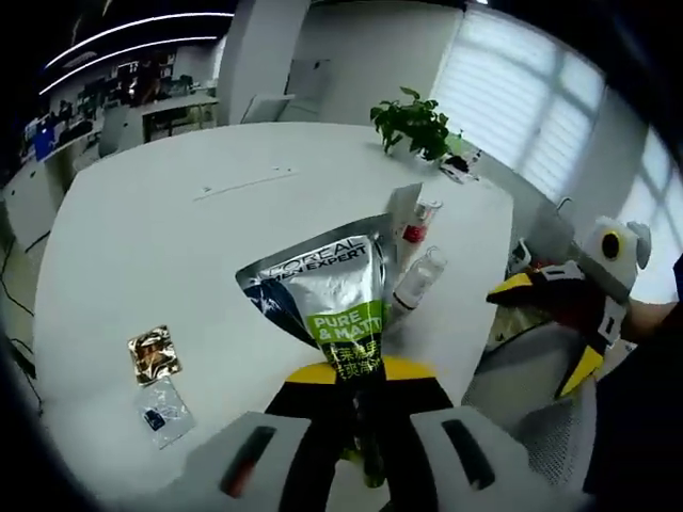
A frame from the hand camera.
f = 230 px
| additional distance the surface at (x=204, y=336) beyond the surface at (x=355, y=369) | 12.5 cm |
| additional distance the surface at (x=308, y=109) beyond the surface at (x=267, y=294) | 271.2 cm |
| additional distance the surface at (x=496, y=166) beyond the surface at (x=492, y=200) | 73.4 cm |
| depth of the surface at (x=511, y=320) | 139.3 cm |
